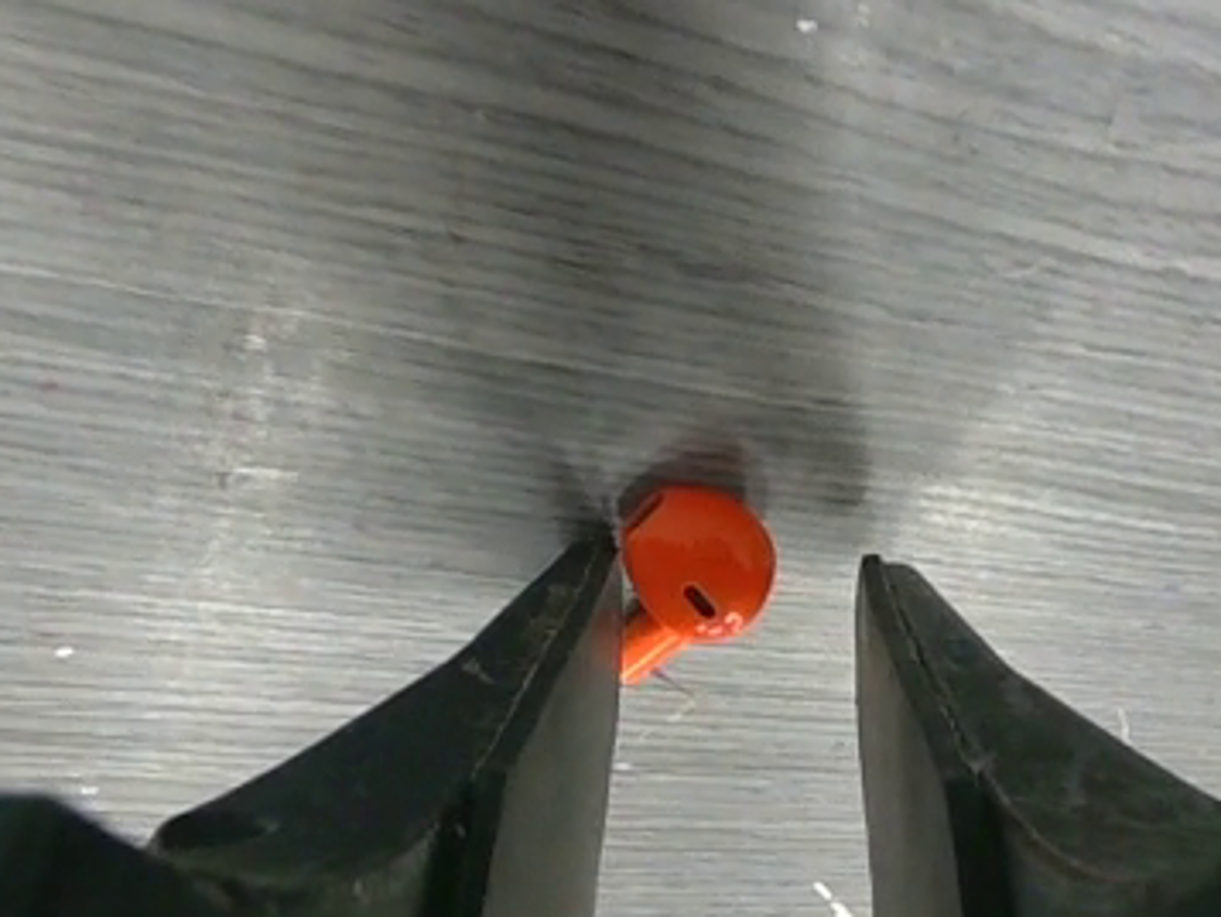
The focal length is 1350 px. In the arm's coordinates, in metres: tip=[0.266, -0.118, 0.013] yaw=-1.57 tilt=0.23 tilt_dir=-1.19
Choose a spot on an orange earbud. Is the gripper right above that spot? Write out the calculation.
Orange earbud: pixel (699, 552)
Spot straight below the gripper: (729, 574)
Error right in the picture ≈ -0.003 m
Error up in the picture ≈ 0.009 m
Picture right, in the arm's axes = (cos(yaw), sin(yaw)) = (cos(-1.57), sin(-1.57)) = (0.001, -1.000)
Picture up, in the arm's axes = (-sin(yaw), cos(yaw)) = (1.000, 0.001)
Move = error right × picture right + error up × picture up = -0.003 × (0.001, -1.000) + 0.009 × (1.000, 0.001) = (0.009, 0.003) m
Goal = tip + move = (0.266, -0.118) + (0.009, 0.003) = (0.275, -0.115) m
Distance to move = √(0.009² + 0.003²) = 0.009 m
Lined up (within 0.02 m)? 0.009 < 0.02, so yes
